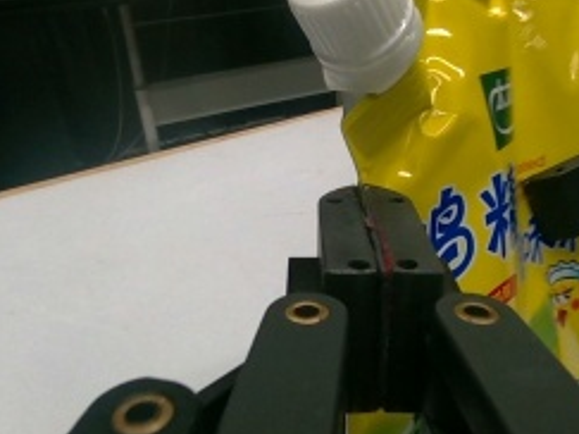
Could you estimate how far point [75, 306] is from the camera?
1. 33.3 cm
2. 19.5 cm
1
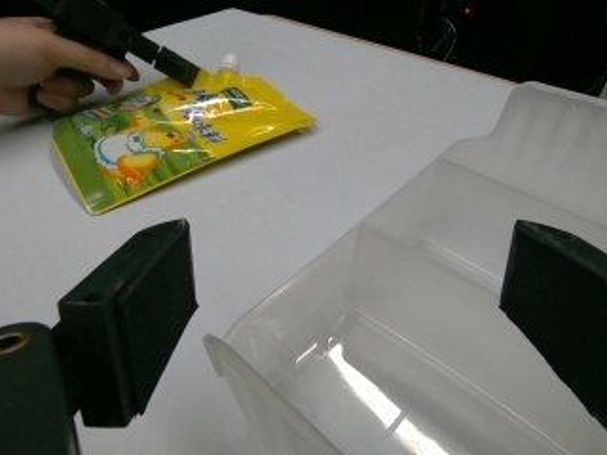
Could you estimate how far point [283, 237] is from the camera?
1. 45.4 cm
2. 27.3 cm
2
